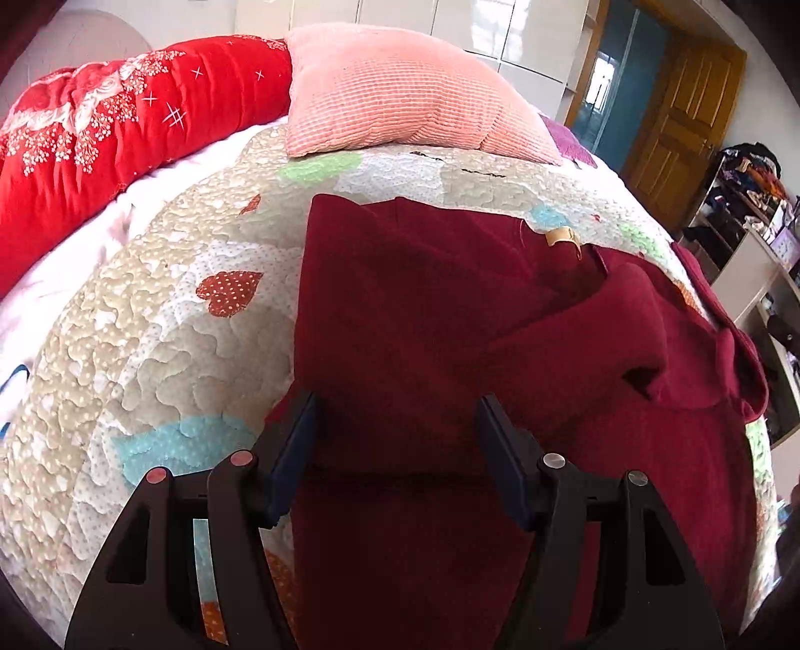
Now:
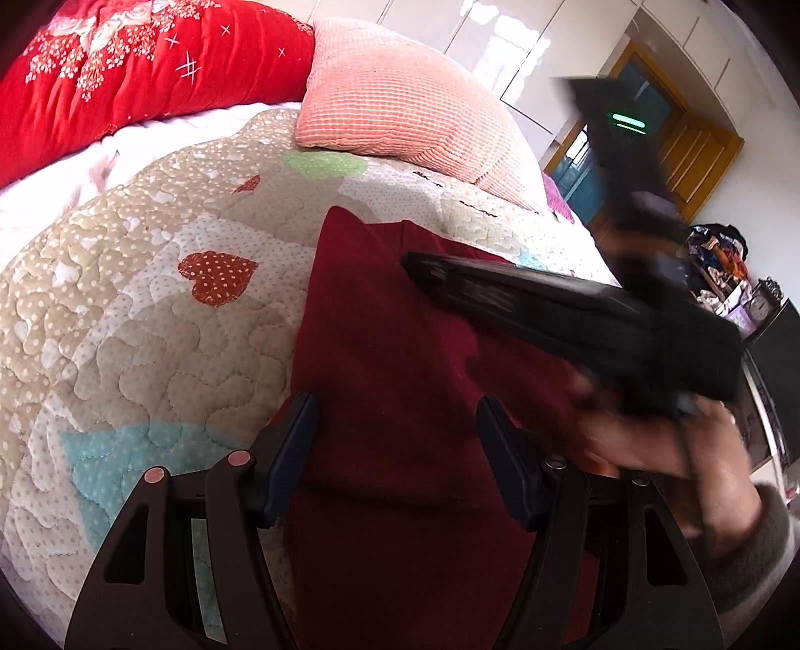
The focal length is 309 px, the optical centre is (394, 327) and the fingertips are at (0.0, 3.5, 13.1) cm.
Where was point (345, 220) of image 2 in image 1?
[330, 214]
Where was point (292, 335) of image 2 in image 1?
[293, 331]
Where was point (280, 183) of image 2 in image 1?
[279, 196]
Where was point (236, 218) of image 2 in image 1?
[242, 238]
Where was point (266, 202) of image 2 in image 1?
[267, 217]
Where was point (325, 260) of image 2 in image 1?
[313, 256]
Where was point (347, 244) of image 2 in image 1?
[335, 235]
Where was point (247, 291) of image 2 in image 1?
[254, 298]
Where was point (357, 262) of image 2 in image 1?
[345, 248]
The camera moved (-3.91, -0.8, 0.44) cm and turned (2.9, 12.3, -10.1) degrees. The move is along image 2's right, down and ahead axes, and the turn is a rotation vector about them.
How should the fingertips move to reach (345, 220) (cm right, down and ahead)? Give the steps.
Match in image 1: (330, 214)
Lens distortion: small
Without the rotation = (330, 214) rotated by (-2.9, -12.3, 10.1) degrees = (280, 209)
Parallax in x = 280 − 345 = -65 px
Pixels from centre = 280 − 394 = -114 px
Depth = (focal length × move right − pixels from centre × move ahead) / parallax = (309 × (-3.91) − (-114) × 0.44) / (-65) = (-1208.19 − (-50.16)) / (-65) = -1158.03 / (-65) = 17.8 cm
Right of the camera ≈ -3.0 cm
Down from the camera ≈ -6.5 cm
Offset = (right, down, depth) − fingertips = (-3.0, -6.5, 17.8) − (0.0, 3.5, 13.1) = (-3.0, -10.0, 4.7) cm
Between the fingers? no
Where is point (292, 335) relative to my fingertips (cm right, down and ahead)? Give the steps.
Match in image 1: (293, 331)
Lens distortion: small
Without the rotation = (293, 331) rotated by (-2.9, -12.3, 10.1) degrees = (213, 322)
Parallax in x = 213 − 292 = -79 px
Pixels from centre = 213 − 394 = -181 px
Depth = (focal length × move right − pixels from centre × move ahead) / parallax = (309 × (-3.91) − (-181) × 0.44) / (-79) = (-1208.19 − (-79.64)) / (-79) = -1128.55 / (-79) = 14.3 cm
Right of the camera ≈ -5.0 cm
Down from the camera ≈ 0.4 cm
Offset = (right, down, depth) − fingertips = (-5.0, 0.4, 14.3) − (0.0, 3.5, 13.1) = (-5.0, -3.1, 1.2) cm
Between the fingers? no
